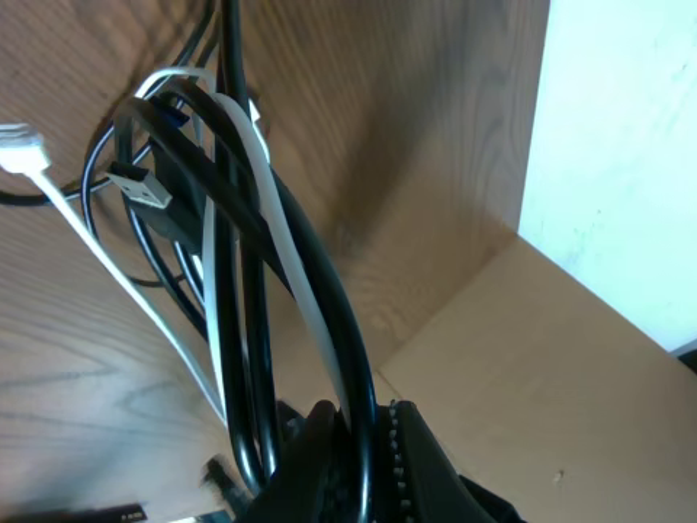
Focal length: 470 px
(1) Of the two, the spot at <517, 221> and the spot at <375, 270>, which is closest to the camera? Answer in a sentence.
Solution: It's the spot at <375, 270>.
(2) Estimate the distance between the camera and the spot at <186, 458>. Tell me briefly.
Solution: 62.9 centimeters from the camera.
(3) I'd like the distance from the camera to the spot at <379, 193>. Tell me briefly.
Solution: Approximately 49.4 centimeters.
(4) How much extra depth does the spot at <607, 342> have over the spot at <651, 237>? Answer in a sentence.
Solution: That's about 23.9 centimeters.
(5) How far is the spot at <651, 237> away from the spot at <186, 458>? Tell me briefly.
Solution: 69.3 centimeters or so.
